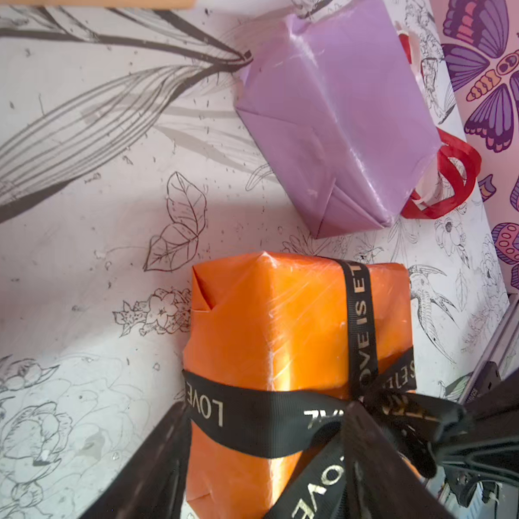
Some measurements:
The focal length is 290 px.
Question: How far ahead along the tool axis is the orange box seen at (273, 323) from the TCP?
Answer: 3.9 cm.

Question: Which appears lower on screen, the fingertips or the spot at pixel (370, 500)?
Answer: The spot at pixel (370, 500).

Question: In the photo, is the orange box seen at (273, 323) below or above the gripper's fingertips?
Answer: Above.

